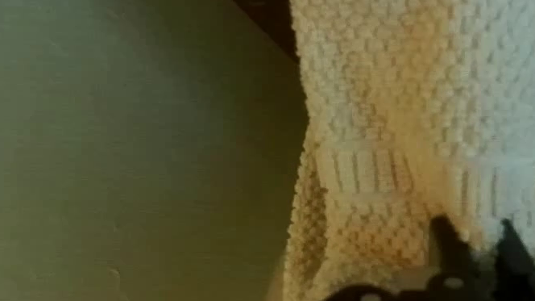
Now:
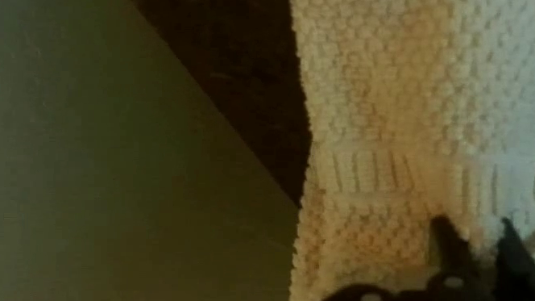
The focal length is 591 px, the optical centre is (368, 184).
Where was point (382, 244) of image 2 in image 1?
moved
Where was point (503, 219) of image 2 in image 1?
moved
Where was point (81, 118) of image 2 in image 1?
[170, 57]
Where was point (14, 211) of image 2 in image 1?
[134, 130]
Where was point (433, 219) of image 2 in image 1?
moved
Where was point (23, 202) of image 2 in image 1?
[139, 124]
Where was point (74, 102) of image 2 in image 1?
[163, 46]
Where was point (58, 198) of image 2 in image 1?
[163, 119]
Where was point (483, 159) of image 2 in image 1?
moved
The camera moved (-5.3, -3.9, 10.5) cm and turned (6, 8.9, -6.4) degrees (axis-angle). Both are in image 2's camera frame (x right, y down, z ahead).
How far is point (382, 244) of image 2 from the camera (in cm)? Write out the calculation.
In image 1: it moved, so can't triangulate
Depth by eye ≈ 17.3 cm
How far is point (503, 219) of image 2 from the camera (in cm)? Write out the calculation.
In image 1: it moved, so can't triangulate
Depth by eye ≈ 16.0 cm
